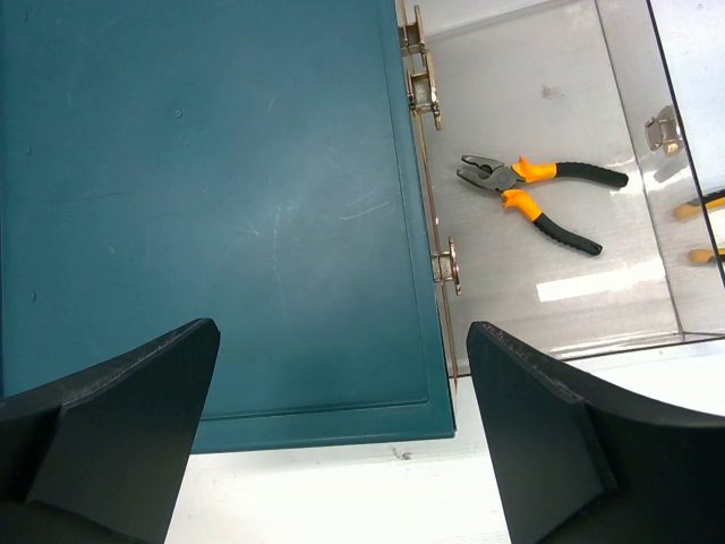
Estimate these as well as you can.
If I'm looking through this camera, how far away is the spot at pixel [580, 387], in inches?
3.4
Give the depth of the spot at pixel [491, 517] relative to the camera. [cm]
38.2
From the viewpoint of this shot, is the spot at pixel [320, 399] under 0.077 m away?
No
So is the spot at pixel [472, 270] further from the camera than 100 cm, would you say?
No
